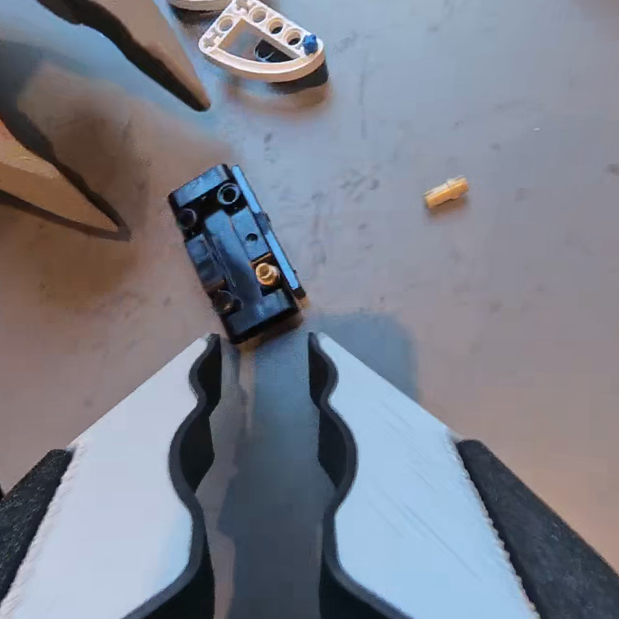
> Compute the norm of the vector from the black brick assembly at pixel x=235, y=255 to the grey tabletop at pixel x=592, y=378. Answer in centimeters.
10.7 cm.
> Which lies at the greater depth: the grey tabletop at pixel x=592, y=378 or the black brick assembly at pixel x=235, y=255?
The black brick assembly.
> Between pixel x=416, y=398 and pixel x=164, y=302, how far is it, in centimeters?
8.8 cm.
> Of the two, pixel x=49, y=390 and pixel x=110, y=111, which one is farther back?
Pixel x=110, y=111.
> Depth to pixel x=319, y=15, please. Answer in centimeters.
19.9 cm.
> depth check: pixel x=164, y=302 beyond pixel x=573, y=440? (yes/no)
Yes.
